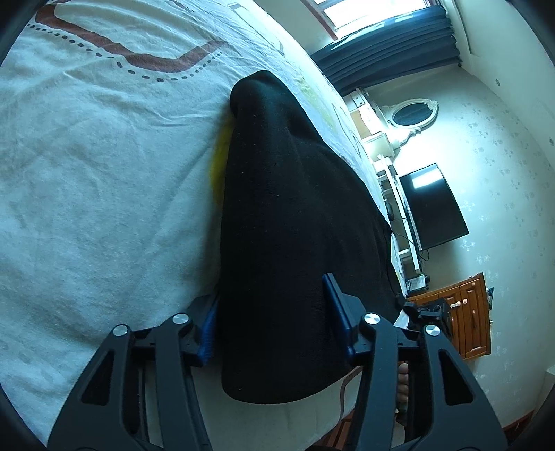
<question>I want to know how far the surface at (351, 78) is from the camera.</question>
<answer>2.270 metres</answer>
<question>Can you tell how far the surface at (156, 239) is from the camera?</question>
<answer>0.084 metres</answer>
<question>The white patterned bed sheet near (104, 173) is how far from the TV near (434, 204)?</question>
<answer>2.064 metres</answer>
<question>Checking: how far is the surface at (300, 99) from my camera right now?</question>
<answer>0.381 metres</answer>
